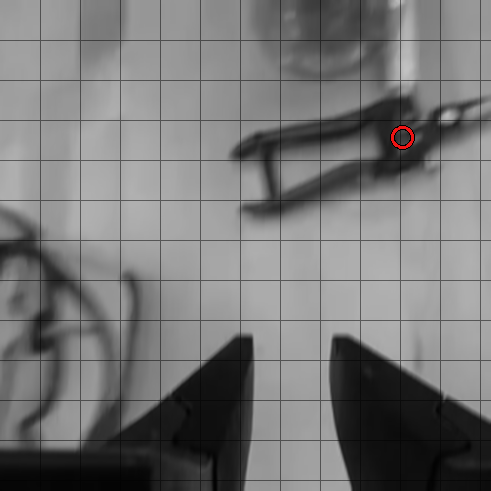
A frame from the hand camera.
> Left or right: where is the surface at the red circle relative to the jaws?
Looks like right.
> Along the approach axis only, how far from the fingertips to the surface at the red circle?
I'd say 20.2 cm.
